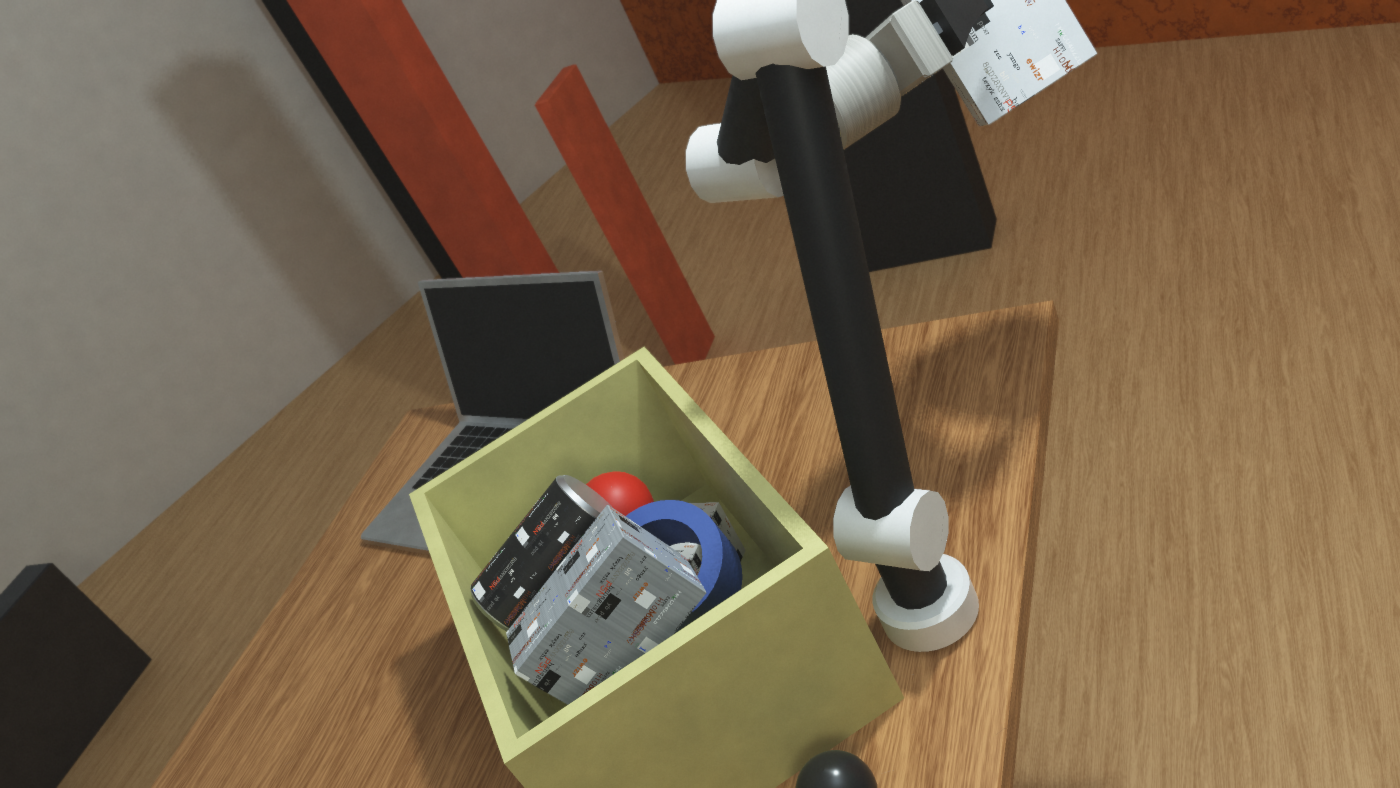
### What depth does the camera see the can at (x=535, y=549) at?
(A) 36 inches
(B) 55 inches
(A) 36 inches

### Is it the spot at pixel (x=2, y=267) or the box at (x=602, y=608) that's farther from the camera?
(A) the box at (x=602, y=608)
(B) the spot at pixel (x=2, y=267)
(B) the spot at pixel (x=2, y=267)

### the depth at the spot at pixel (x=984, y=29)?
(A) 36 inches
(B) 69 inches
(A) 36 inches

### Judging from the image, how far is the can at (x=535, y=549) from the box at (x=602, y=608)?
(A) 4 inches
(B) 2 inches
(A) 4 inches

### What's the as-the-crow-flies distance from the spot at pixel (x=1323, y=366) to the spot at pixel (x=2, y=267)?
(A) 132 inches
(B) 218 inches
(A) 132 inches

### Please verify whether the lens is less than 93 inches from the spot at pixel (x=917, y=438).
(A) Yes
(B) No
(A) Yes

